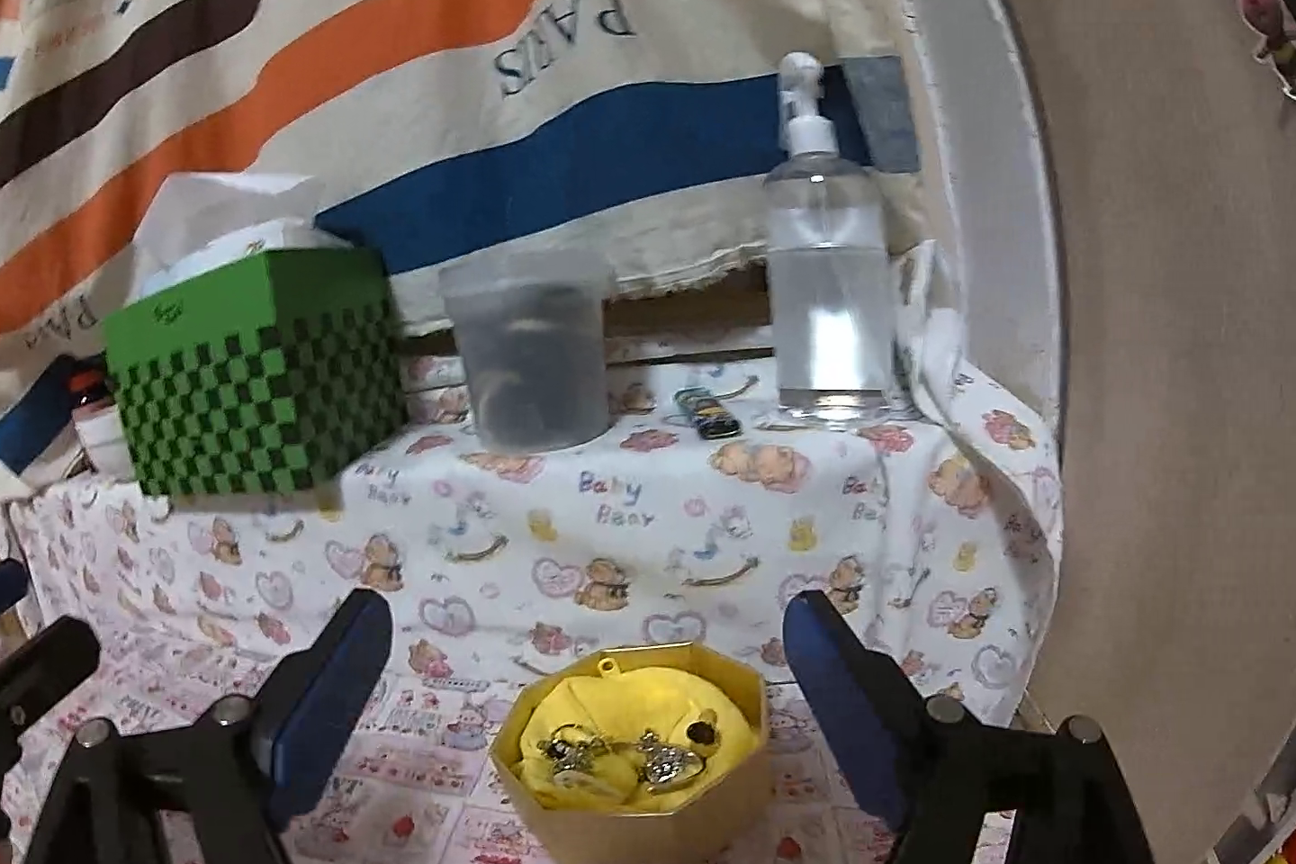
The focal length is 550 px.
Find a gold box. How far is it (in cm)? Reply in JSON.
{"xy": [595, 842], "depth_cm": 16.9}
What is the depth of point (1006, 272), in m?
0.25
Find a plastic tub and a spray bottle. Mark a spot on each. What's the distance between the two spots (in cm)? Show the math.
Plastic tub: at (526, 314), depth ≈ 27.1 cm
Spray bottle: at (830, 285), depth ≈ 27.2 cm
Difference across the image ≈ 16.5 cm
Depth difference = 27.2 - 27.1 = 0.1 cm
Distance = √(difference across the image² + depth difference²) = √(16.5² + 0.1²) = 16.5 cm
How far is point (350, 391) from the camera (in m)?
0.32
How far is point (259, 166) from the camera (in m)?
0.34
